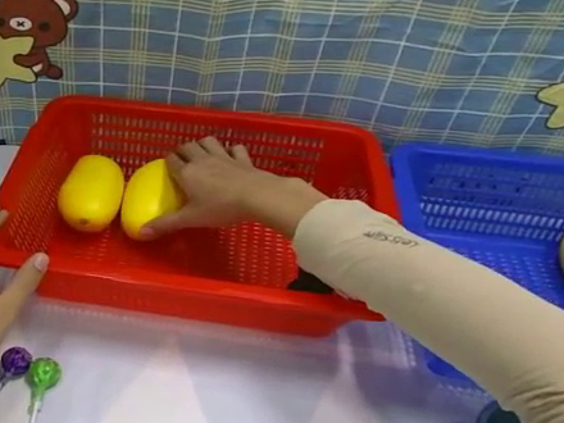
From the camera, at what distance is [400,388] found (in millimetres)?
570

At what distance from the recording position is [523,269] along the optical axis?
710 mm

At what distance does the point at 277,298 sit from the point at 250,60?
0.323m

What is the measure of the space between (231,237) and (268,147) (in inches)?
6.45

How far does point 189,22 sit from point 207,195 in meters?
0.214

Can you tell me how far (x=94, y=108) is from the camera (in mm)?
633

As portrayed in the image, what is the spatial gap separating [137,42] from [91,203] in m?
0.203

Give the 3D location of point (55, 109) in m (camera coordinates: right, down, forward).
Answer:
(-0.230, -0.119, 0.595)

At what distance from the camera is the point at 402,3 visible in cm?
64.5

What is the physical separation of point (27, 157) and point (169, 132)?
0.657 ft

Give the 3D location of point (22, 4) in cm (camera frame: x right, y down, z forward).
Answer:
(-25.7, -23.6, 57.3)

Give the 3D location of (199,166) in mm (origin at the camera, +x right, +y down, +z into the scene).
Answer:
(-75, -47, 573)

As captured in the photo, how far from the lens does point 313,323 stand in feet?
1.884

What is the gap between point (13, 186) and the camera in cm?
51.7

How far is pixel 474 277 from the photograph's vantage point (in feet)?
1.344

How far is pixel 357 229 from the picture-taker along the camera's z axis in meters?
0.446

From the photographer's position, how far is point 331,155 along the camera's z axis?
2.208 feet
